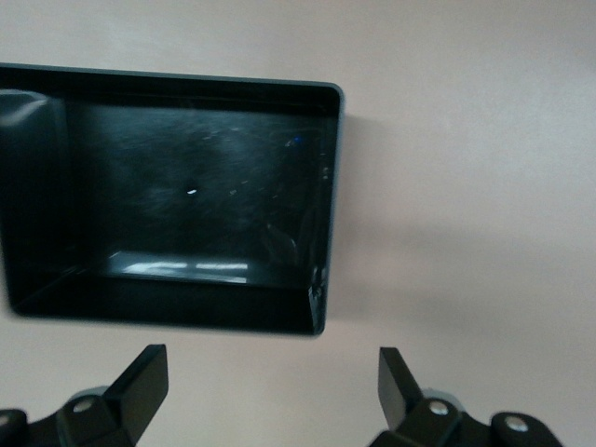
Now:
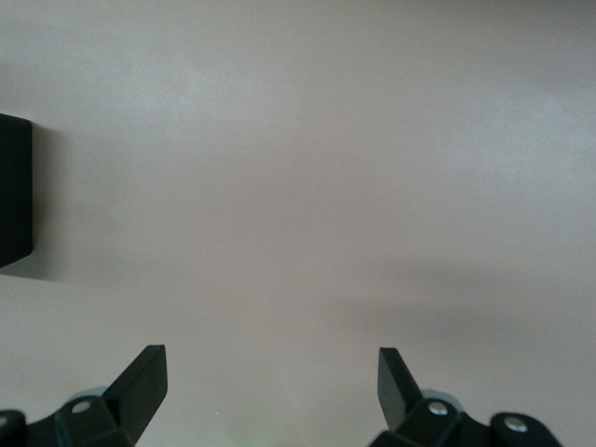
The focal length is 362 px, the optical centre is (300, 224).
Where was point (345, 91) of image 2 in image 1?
[326, 61]
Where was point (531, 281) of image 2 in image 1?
[551, 316]
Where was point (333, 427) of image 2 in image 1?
out of view
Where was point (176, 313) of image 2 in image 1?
[104, 343]
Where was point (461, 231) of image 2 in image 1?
[469, 252]
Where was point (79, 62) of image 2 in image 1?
out of view
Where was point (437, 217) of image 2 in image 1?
[439, 234]
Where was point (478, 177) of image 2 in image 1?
[496, 184]
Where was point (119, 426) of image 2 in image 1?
on the gripper
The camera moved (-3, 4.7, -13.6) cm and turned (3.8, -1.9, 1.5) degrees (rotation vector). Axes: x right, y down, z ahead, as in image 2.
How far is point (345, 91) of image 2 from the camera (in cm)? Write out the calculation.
In image 1: (326, 61)
Lens distortion: small
With the camera's turn undone = (326, 61) rotated by (-3.8, 1.9, -1.5) degrees = (333, 88)
Parallax in x = 333 - 345 = -12 px
Pixels from centre = 333 - 300 = 33 px
Depth = (focal length × move right - pixels from centre × move ahead) / parallax = (362 × (-3) - 33 × (-13.6)) / (-12) = (-1086 - (-448.8)) / (-12) = -637.2 / (-12) = 53.1 cm
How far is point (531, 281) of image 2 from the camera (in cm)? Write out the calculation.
In image 1: (551, 316)
Lens distortion: small
With the camera's turn undone = (551, 316) rotated by (-3.8, 1.9, -1.5) degrees = (577, 338)
Parallax in y = 338 - 281 = 57 px
Pixels from centre = 338 - 224 = 114 px
Depth = (focal length × move down - pixels from centre × move ahead) / parallax = (362 × 4.7 - 114 × (-13.6)) / 57 = (1701.4 - (-1550.4)) / 57 = 3251.8 / 57 = 57.0 cm
